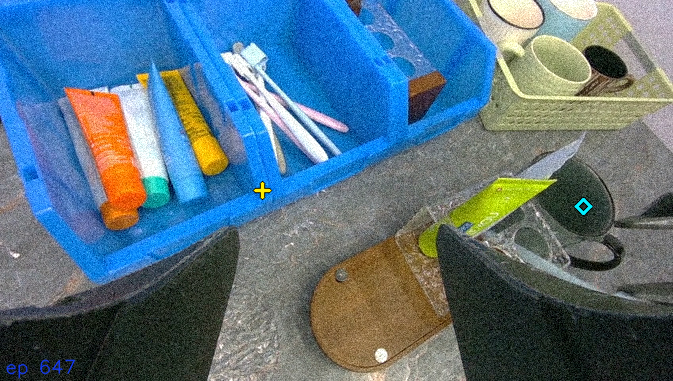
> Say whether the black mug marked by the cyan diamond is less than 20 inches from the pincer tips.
yep
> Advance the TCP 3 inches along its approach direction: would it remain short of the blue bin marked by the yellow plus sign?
yep
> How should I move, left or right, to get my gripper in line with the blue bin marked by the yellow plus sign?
From what I can see, left.
